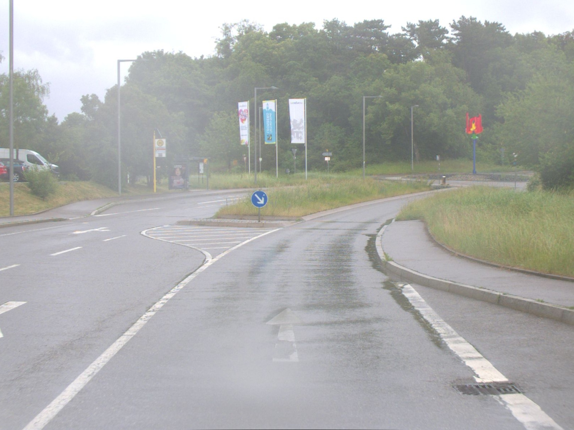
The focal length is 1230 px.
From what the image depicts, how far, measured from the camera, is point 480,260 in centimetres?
2261

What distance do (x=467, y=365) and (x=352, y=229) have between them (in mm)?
32103

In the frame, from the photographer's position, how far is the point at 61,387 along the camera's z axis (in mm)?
9434

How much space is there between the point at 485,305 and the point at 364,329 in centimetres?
310

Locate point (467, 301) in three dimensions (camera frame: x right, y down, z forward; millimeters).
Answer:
(2477, 1170, 16814)

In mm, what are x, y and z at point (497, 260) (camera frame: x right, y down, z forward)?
(3740, 806, 21872)

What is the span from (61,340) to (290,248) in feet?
102

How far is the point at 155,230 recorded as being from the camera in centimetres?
3585

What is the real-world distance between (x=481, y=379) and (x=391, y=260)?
13610 mm

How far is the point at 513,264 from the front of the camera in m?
20.6

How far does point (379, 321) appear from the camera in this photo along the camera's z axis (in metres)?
14.2

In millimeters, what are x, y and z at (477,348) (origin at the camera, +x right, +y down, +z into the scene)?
(1847, 1285, 11938)

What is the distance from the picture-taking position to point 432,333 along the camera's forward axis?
1321 cm

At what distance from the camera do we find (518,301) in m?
15.6

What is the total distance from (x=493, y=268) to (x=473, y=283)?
291 centimetres

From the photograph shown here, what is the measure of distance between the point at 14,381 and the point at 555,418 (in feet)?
13.9

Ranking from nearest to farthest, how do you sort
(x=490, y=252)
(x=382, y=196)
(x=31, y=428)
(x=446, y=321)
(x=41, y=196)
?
(x=31, y=428)
(x=446, y=321)
(x=490, y=252)
(x=41, y=196)
(x=382, y=196)

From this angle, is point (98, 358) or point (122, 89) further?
point (122, 89)

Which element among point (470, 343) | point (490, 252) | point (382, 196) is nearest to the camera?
point (470, 343)

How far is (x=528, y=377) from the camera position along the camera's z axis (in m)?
10.2

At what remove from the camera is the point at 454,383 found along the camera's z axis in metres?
10.0

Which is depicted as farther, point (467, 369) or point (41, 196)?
point (41, 196)

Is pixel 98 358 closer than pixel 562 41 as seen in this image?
Yes
